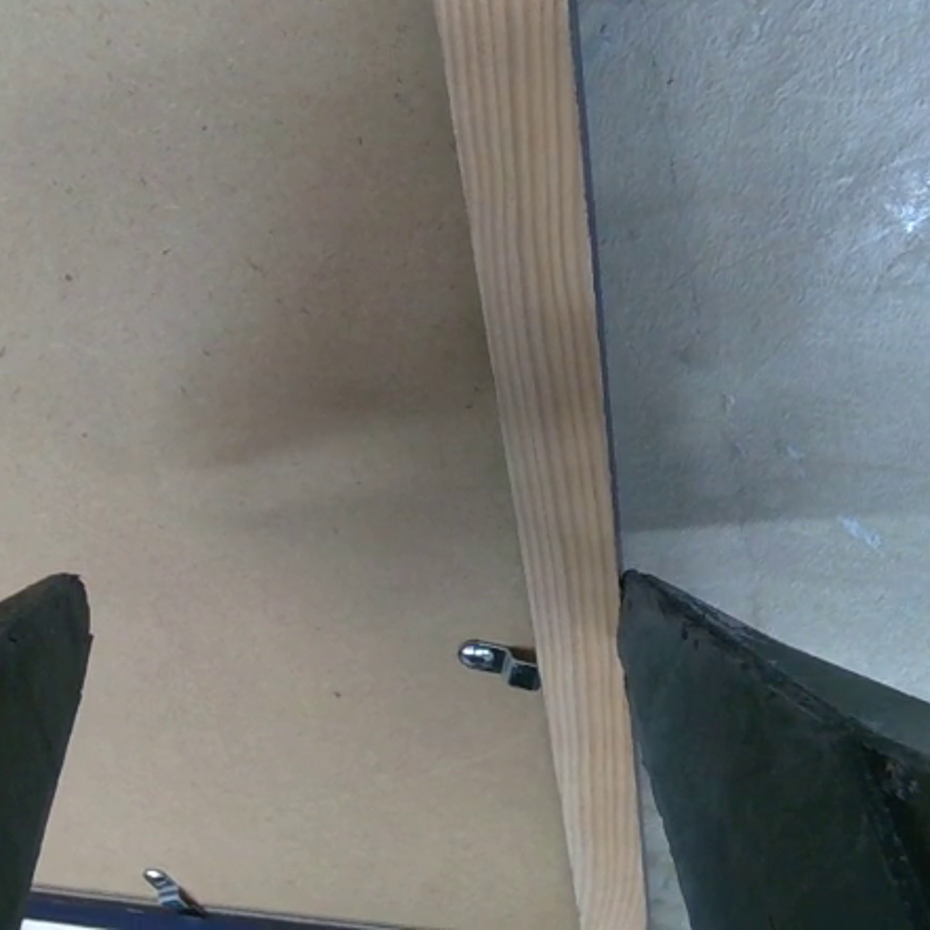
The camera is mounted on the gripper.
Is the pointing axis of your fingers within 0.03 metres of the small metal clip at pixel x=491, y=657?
No.
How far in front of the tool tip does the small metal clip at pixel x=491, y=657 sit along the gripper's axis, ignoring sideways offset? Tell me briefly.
Roughly 0.008 metres ahead of the tips.
